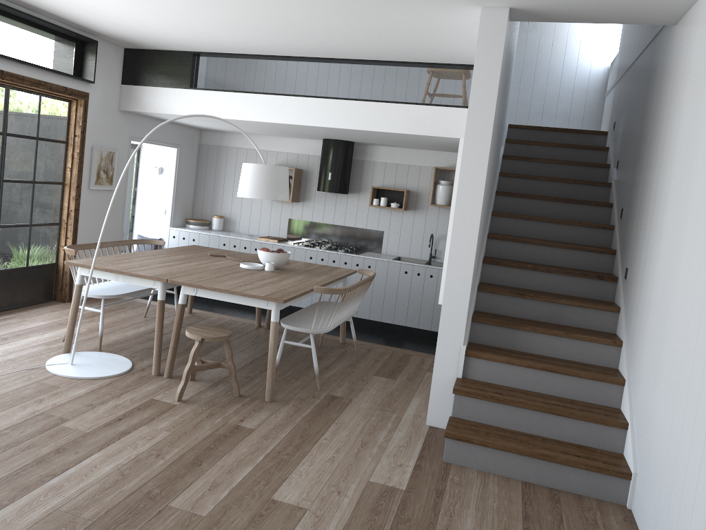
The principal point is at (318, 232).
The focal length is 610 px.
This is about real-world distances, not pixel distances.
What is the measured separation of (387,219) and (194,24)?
368 cm

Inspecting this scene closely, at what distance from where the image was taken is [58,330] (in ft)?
18.0

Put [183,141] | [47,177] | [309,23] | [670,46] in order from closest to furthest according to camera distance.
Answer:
[670,46], [309,23], [47,177], [183,141]

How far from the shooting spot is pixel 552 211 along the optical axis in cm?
548

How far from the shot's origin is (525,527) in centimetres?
303

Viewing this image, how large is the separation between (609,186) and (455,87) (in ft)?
5.54

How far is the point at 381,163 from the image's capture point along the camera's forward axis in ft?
26.1

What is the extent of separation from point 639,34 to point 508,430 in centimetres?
370

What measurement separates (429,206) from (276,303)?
3.96 metres

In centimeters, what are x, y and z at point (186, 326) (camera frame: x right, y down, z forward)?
(-132, 95, 613)

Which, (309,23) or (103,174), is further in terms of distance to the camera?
(103,174)

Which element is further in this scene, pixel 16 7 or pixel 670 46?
pixel 16 7

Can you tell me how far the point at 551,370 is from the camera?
3975mm

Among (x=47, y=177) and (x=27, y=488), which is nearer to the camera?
(x=27, y=488)

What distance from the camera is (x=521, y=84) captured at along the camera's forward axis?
740 centimetres

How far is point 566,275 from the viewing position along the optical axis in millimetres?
4688

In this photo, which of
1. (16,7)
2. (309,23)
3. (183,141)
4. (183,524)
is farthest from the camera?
(183,141)

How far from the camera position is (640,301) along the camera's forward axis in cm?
382

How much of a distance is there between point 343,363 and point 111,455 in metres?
2.56

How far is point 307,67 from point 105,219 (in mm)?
2800

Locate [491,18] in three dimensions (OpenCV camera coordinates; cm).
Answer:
(113, -140, 399)

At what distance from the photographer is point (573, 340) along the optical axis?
419 cm

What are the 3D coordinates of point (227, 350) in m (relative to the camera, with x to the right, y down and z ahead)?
(-0.65, 0.84, 4.36)
